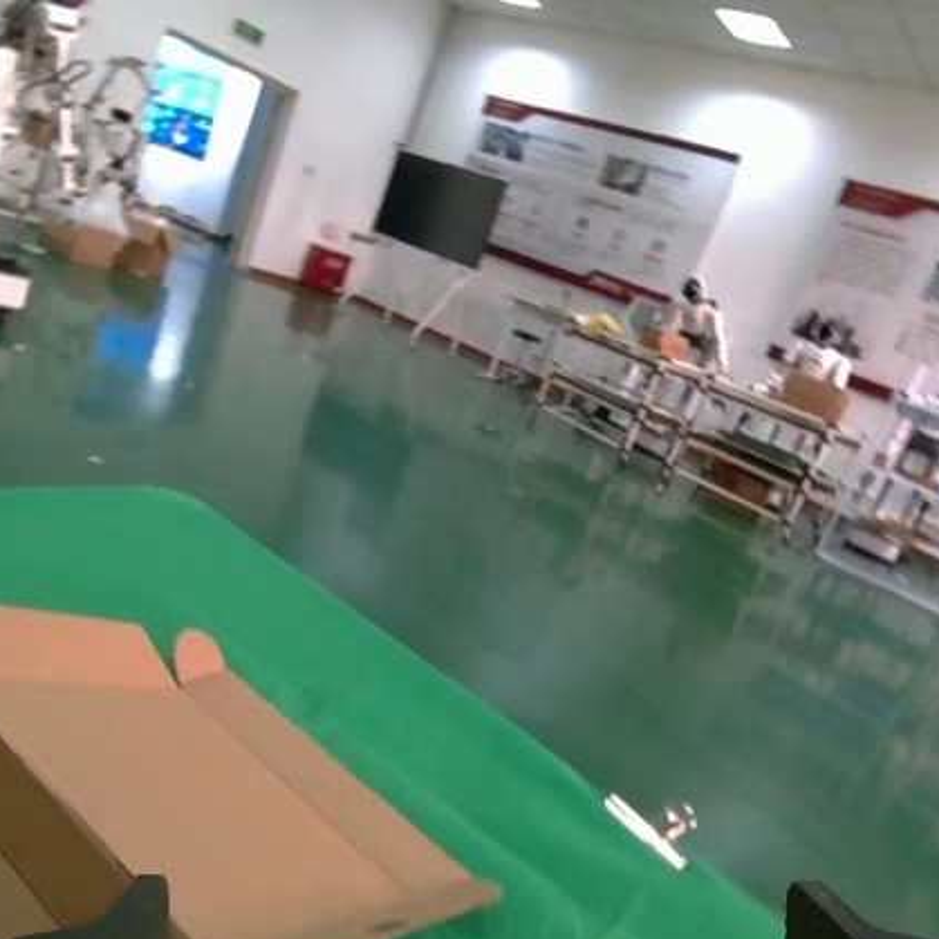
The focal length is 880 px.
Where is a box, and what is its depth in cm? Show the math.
Pixel: (816, 397)
Edges: (786, 383), (845, 410)
Span in the image = sqrt((845 - 786)^2 + (410 - 383)^2) = 65 px
Physical span ≈ 32.8 cm
Distance from the camera = focal length * physical span / span in the image = 880 * 32.8 / 65 = 444.1 cm
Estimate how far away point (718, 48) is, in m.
5.611
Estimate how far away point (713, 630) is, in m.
3.174
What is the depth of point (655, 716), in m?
2.457
